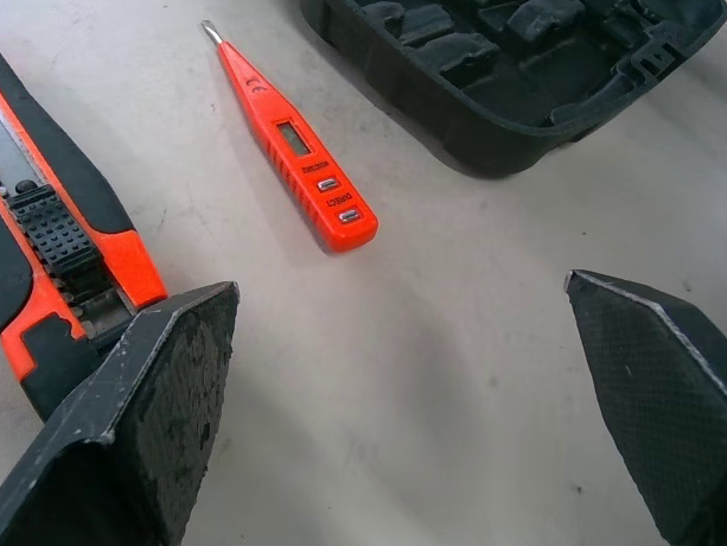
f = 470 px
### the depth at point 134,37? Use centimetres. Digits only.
16.3

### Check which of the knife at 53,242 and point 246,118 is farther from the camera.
point 246,118

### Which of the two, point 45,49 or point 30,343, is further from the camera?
point 45,49

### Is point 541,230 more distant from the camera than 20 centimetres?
nope

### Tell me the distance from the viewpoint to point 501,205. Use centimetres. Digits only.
16.3

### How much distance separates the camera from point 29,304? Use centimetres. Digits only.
9.6

